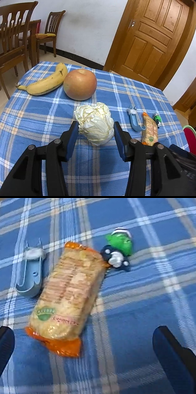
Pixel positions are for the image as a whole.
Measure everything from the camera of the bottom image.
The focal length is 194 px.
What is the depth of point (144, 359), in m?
0.124
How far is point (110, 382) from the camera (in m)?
0.121
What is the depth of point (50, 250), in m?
0.211
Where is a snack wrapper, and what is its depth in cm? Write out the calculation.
Position in the image: (69, 290)
Edge pixels: (42, 290), (92, 308)
Apparent span = sqrt((92 - 42)^2 + (308 - 290)^2) = 53 px
Physical span: about 4.3 cm
Distance from the camera = focal length * physical span / apparent span = 194 * 4.3 / 53 = 15.7 cm
